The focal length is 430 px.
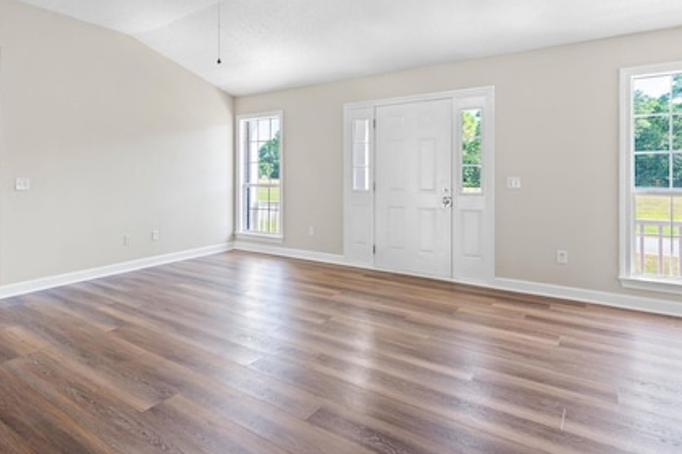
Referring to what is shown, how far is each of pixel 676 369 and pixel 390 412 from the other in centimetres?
199

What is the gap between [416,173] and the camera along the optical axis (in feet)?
17.9

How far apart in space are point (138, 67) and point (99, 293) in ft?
9.12

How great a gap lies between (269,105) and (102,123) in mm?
2556

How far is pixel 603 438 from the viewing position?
231cm

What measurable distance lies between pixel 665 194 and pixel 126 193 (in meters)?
5.53

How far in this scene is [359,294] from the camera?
4.56m

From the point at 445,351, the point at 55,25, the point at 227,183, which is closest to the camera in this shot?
the point at 445,351

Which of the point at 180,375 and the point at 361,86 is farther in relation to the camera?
the point at 361,86

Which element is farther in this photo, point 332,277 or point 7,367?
point 332,277

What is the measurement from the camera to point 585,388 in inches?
111

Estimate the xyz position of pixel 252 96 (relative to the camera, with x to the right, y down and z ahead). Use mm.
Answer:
(-1413, -2076, 6499)

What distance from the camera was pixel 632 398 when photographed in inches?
108

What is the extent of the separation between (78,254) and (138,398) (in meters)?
2.91

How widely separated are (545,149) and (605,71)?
86cm

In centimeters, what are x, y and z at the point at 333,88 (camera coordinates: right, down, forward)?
(-13, -195, 588)

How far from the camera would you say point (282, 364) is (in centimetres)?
284

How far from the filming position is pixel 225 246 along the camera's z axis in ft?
22.0

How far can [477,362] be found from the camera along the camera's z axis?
10.1 ft

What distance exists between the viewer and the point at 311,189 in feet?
20.5

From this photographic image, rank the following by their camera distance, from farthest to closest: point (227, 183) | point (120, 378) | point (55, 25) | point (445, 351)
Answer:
point (227, 183) > point (55, 25) > point (445, 351) > point (120, 378)

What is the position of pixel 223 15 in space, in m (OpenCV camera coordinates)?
(-1.26, -2.27, 4.27)

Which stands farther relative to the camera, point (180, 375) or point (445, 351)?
point (445, 351)
